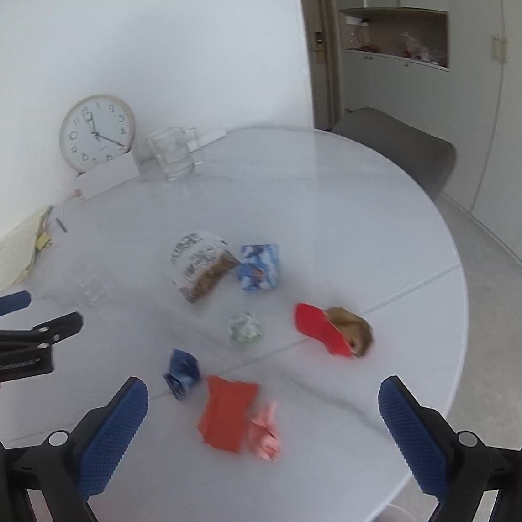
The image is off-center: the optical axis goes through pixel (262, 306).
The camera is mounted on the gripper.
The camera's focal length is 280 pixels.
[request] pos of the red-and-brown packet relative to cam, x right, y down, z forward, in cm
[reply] (7.4, 3.8, 29.0)
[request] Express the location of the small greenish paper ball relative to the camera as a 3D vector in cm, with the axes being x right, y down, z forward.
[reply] (-2.0, 3.2, 32.8)
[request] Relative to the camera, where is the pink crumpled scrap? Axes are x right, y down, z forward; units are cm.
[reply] (0.3, 12.7, 24.7)
